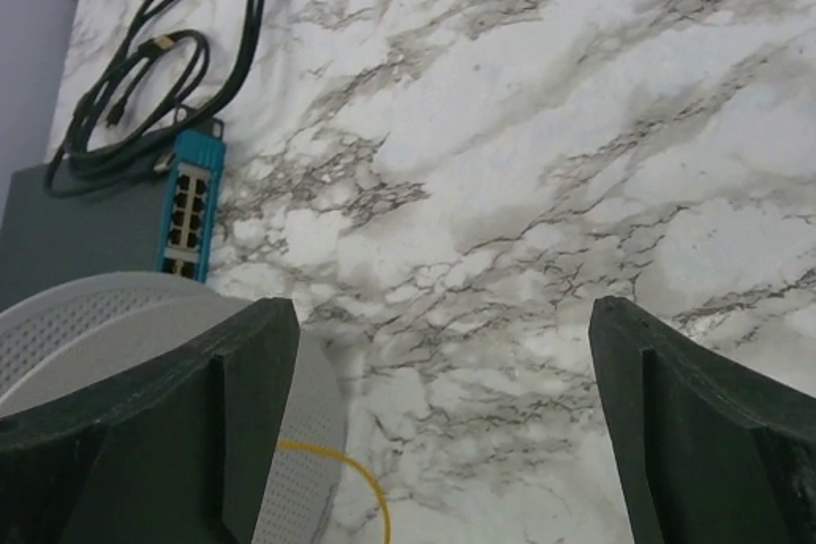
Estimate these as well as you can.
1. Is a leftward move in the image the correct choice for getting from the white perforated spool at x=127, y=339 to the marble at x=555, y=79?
no
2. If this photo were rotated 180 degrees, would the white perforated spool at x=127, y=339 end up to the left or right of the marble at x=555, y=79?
right
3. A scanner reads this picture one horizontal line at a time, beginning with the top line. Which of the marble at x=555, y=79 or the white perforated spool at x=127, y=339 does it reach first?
the marble
